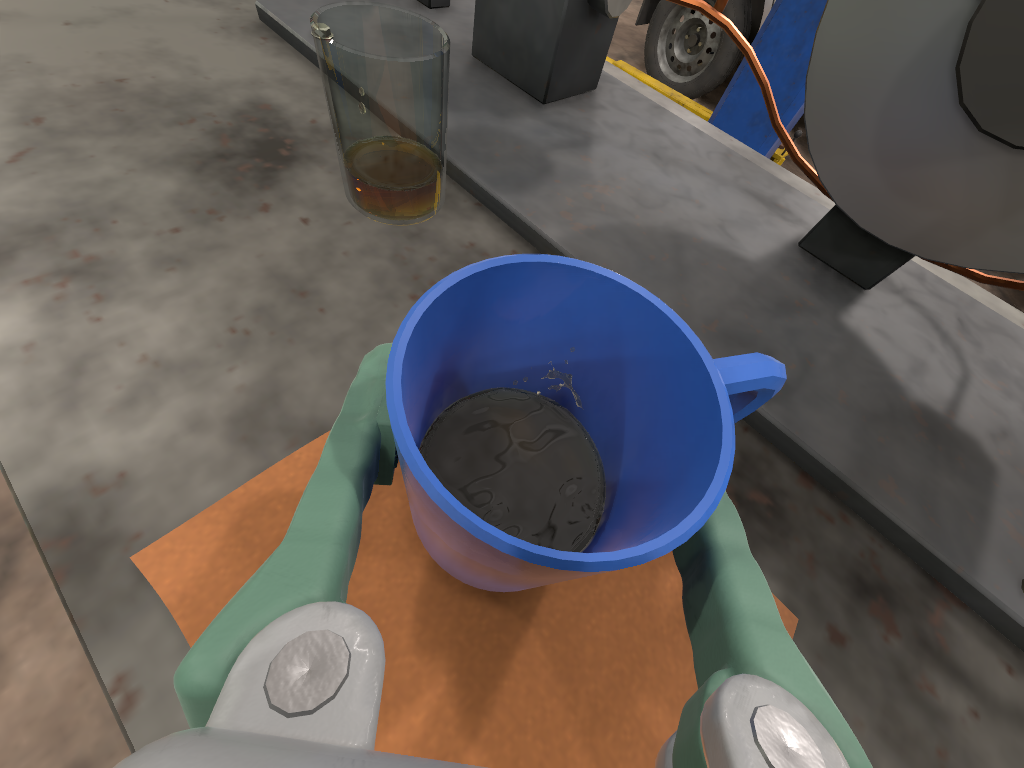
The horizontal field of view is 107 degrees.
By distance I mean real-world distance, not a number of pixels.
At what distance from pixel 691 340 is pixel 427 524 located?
83 mm

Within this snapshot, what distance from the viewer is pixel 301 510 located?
6.9 centimetres

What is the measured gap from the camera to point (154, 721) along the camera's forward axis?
0.118m

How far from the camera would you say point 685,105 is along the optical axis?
2.017 metres

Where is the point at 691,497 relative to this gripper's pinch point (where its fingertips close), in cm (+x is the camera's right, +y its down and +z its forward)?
(3.2, 1.5, -5.2)

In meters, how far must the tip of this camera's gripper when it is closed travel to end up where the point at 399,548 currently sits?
0.079

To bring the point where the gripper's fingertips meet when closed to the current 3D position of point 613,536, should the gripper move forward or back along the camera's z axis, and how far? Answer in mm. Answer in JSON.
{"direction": "back", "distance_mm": 21}

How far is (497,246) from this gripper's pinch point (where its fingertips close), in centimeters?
16.1

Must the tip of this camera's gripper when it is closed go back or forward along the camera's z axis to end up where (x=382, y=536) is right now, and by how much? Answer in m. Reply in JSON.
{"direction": "forward", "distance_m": 0.019}

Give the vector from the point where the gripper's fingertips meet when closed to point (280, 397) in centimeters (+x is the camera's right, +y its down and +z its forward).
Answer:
(-11.5, -0.4, 4.2)

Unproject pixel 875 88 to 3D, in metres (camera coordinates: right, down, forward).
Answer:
(0.201, -0.164, 0.211)

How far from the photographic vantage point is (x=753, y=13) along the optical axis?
2190 millimetres

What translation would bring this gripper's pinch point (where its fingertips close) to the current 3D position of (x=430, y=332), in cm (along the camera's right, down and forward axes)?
(-2.8, -2.3, -3.6)

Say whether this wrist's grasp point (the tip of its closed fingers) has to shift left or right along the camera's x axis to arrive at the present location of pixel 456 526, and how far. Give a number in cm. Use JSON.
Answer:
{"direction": "left", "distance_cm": 1.7}

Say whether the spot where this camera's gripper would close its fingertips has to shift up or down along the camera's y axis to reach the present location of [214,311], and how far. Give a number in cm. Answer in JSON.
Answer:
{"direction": "up", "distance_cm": 4.7}

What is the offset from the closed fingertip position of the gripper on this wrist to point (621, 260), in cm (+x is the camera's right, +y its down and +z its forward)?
(6.5, -9.1, 11.5)

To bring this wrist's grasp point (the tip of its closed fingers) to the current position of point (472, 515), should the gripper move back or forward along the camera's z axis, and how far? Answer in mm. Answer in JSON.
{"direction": "back", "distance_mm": 68}

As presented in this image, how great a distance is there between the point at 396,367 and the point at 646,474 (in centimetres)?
8.3

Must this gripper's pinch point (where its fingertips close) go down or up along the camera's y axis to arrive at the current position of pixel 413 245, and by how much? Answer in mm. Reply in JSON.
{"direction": "up", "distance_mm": 99}

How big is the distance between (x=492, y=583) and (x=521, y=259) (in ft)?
0.312
